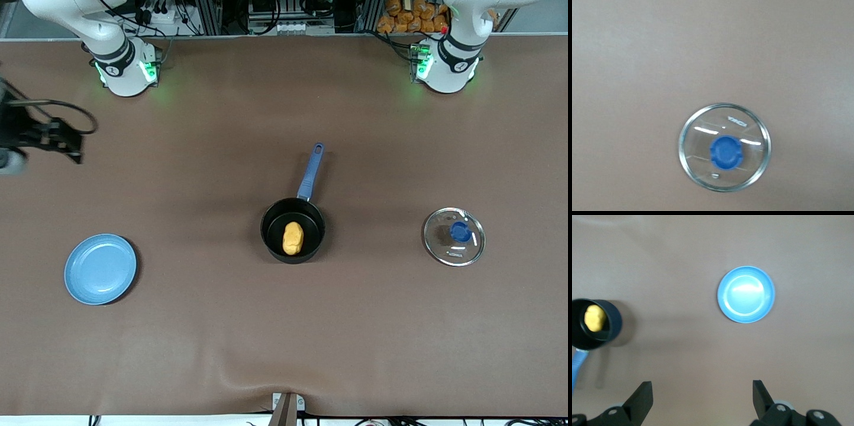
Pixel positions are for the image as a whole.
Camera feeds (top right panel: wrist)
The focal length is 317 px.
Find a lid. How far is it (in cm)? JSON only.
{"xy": [724, 147], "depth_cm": 55.1}
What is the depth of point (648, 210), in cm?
62.8
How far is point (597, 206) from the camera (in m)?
0.630
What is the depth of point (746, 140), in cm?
60.5
